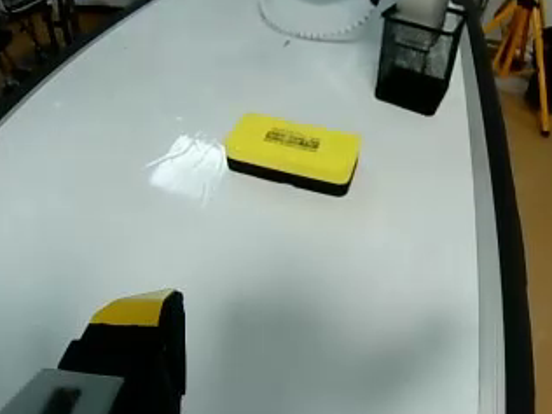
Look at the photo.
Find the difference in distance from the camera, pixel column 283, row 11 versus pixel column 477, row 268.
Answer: about 30.6 cm
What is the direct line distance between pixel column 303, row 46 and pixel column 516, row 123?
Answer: about 160.9 cm
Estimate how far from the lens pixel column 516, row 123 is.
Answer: about 154.1 cm
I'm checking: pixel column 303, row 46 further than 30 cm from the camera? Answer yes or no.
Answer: yes
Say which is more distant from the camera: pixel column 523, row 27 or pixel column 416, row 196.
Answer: pixel column 523, row 27
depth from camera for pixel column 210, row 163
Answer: about 32.9 cm
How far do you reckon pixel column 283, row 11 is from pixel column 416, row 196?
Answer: about 41.6 cm
